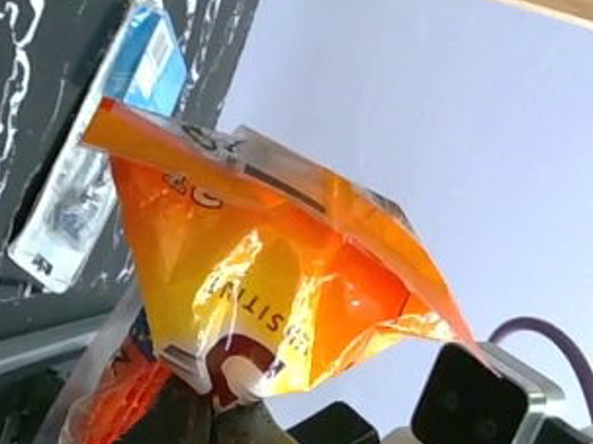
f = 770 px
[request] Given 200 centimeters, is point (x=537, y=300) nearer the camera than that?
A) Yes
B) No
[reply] A) Yes
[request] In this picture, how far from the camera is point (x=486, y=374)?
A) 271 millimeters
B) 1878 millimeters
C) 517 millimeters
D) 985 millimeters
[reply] A) 271 millimeters
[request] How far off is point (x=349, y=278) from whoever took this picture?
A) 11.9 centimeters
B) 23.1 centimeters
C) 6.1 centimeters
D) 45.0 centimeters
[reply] A) 11.9 centimeters
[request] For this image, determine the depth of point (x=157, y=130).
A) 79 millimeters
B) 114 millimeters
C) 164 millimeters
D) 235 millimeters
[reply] B) 114 millimeters
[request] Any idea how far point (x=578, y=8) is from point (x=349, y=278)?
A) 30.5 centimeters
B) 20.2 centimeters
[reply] A) 30.5 centimeters
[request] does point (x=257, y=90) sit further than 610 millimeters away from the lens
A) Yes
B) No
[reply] A) Yes
